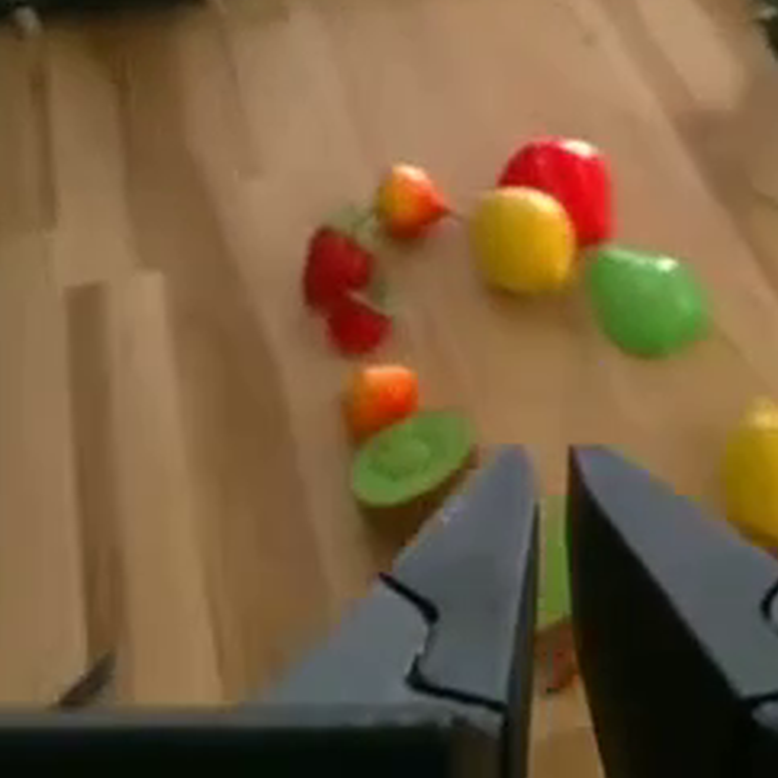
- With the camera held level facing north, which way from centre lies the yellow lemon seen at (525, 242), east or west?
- east
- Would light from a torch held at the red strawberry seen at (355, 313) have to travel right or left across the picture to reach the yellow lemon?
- right
